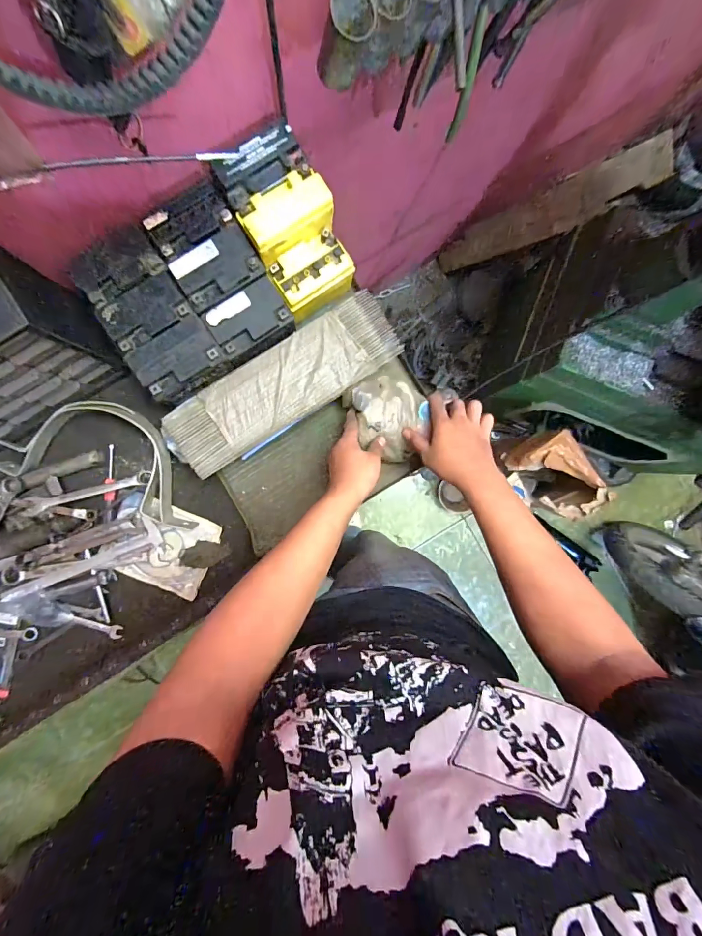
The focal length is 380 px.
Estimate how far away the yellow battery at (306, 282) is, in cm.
58.3
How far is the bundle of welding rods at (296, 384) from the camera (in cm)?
54.6
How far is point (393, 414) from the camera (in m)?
0.564
